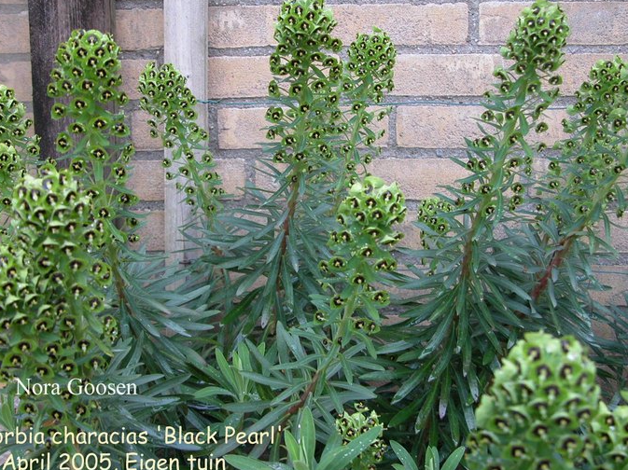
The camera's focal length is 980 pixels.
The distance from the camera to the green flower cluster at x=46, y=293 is 786 millimeters.
